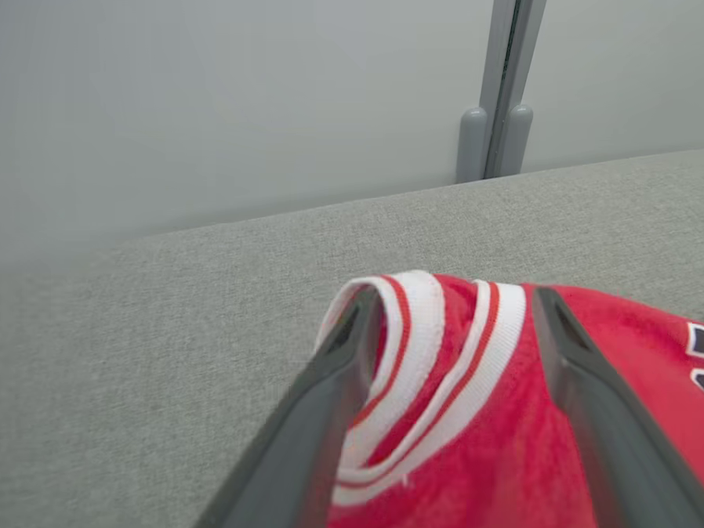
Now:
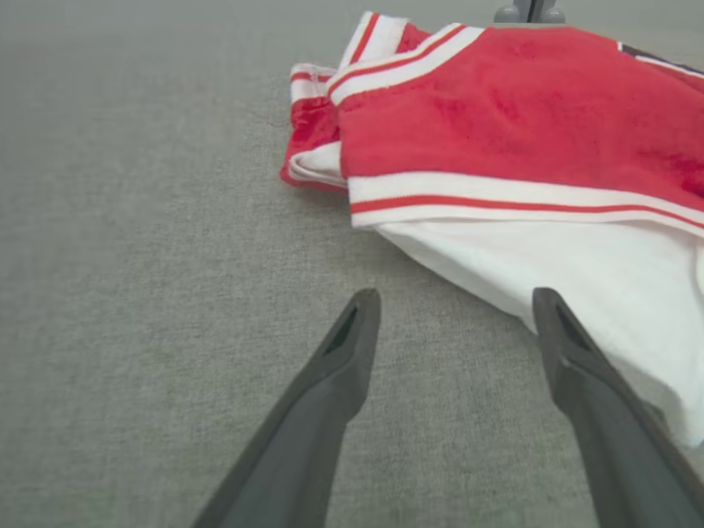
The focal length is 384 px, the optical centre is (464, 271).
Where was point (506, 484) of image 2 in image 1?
out of view
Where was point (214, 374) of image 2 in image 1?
out of view
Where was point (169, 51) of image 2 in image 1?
[103, 335]
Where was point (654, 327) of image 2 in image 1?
out of view
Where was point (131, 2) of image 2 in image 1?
[51, 160]
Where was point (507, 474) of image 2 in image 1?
out of view
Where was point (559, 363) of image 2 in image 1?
on the gripper
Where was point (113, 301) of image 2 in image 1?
out of view
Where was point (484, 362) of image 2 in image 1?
out of view
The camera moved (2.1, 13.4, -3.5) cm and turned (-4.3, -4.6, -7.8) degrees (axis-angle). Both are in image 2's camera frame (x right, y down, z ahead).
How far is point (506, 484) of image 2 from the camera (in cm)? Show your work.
Match in image 1: out of view, so can't triangulate
Depth by eye ≈ 11.9 cm
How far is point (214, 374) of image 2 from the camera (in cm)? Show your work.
Match in image 1: out of view, so can't triangulate
Depth by eye ≈ 12.8 cm
